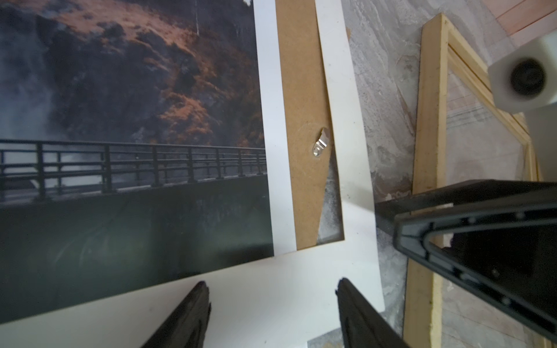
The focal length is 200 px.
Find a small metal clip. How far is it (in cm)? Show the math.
Position in the image: (320, 146)
Opposite edges: (315, 156), (328, 130)
Span in pixels = √((328 − 315)² + (156 − 130)²) = 29 px
Real span ≈ 2.3 cm
Distance from the camera = focal length × real span / span in pixels = 200 × 2.3 / 29 = 15.9 cm
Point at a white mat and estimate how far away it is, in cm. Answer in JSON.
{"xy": [271, 301], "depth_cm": 11.5}
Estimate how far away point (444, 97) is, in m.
0.20
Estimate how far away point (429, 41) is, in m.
0.22
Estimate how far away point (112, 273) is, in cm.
8.5
